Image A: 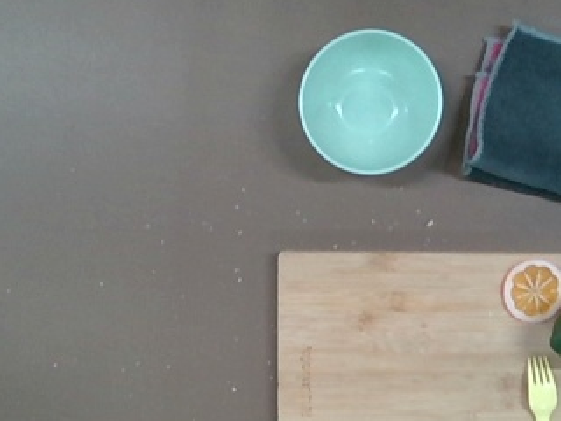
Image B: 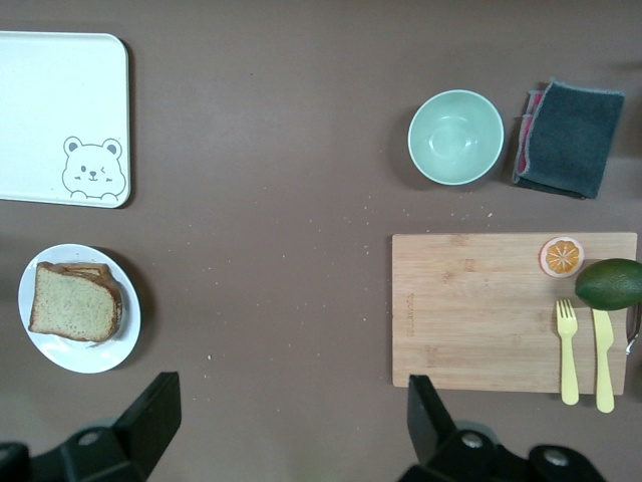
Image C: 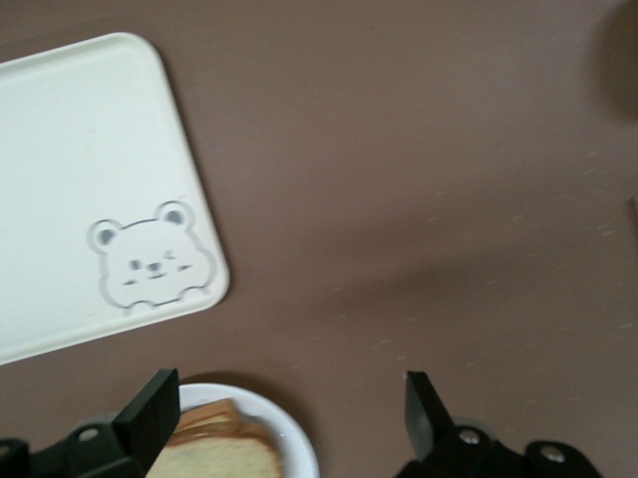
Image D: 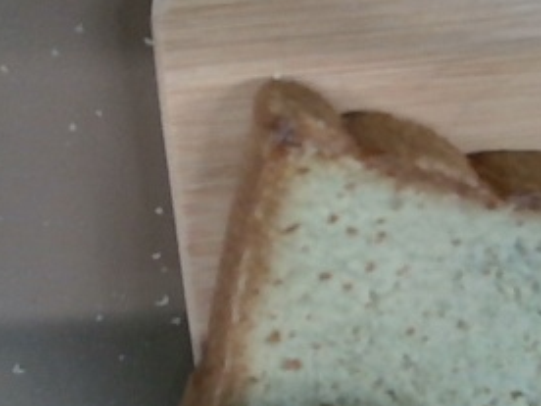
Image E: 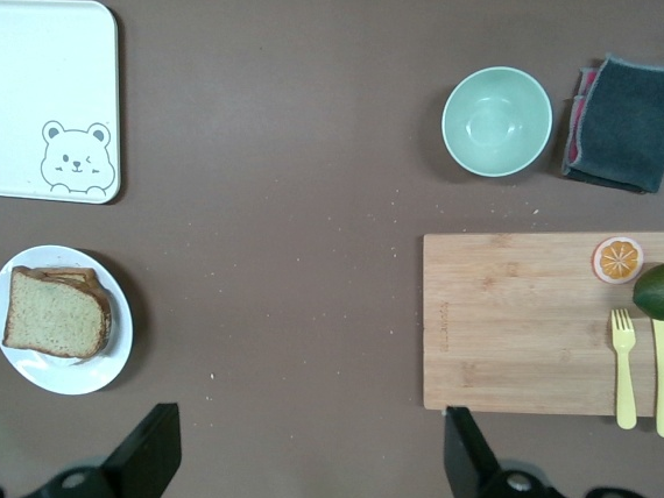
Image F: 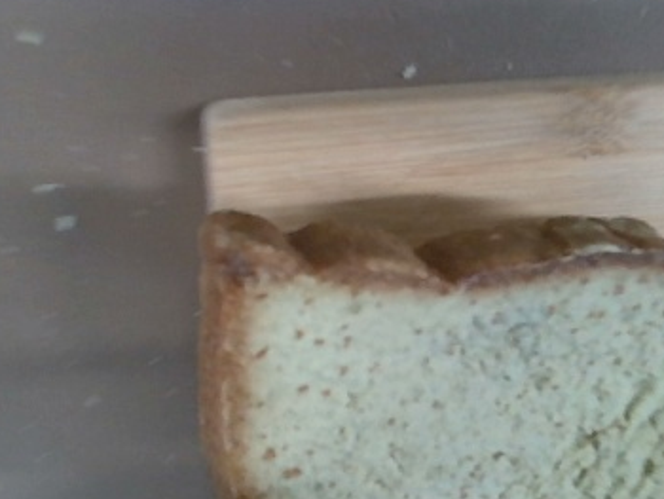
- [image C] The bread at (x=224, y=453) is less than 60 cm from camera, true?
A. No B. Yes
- B.
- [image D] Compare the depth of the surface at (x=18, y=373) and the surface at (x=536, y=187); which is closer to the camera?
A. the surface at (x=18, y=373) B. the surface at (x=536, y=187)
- B.
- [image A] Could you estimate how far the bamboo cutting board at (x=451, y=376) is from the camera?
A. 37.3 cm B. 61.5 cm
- B.
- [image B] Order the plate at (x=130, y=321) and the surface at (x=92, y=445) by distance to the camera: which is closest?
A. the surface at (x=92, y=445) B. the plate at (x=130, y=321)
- A.
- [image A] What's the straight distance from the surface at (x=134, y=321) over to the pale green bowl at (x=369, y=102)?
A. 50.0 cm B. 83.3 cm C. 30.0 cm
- C.
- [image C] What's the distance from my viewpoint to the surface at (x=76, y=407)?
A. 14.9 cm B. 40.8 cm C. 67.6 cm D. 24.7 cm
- B.
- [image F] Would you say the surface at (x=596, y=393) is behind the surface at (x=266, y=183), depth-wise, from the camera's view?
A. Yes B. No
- B.
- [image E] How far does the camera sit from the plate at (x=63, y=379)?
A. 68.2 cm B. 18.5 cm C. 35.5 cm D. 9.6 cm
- A.
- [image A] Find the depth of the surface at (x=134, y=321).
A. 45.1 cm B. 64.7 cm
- B.
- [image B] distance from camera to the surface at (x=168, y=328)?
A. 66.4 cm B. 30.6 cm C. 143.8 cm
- A.
